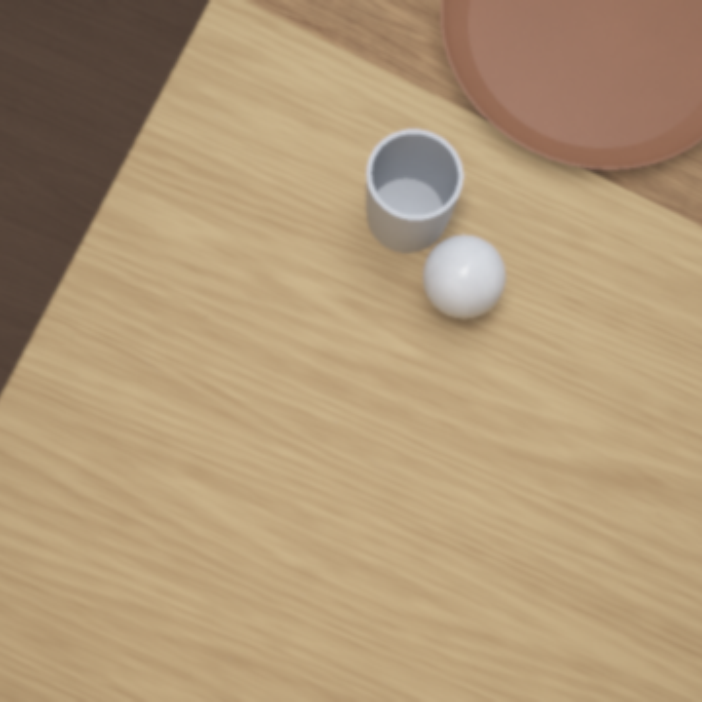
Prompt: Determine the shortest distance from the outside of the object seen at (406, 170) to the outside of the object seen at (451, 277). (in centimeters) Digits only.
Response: 0.7

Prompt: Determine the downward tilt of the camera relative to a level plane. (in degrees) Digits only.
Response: 76

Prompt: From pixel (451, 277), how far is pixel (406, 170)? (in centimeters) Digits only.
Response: 10.0

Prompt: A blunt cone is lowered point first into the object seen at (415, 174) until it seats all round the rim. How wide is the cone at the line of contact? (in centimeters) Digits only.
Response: 5.7

